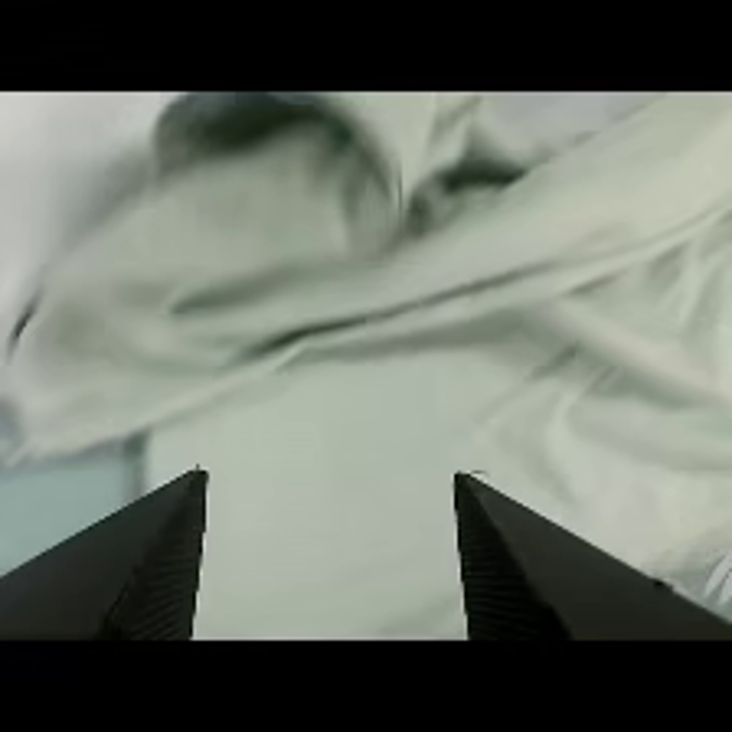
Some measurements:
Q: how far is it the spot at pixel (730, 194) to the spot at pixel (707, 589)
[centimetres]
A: 23.1 centimetres
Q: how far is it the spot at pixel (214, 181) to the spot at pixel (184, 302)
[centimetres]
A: 4.2 centimetres
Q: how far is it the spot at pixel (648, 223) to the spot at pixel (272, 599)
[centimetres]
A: 24.2 centimetres
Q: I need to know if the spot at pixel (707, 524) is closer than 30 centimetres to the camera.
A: No
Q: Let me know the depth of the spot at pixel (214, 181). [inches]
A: 10.4 inches
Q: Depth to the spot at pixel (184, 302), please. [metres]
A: 0.269 metres
